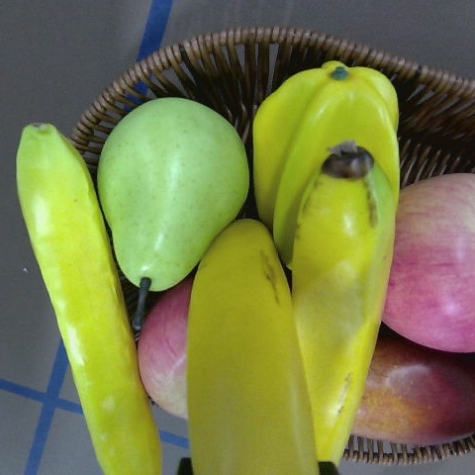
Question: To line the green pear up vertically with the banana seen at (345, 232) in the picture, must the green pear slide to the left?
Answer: no

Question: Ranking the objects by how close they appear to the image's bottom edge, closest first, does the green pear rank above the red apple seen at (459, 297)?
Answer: no

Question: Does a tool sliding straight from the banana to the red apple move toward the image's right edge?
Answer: yes

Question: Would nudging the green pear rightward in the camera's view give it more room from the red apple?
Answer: no

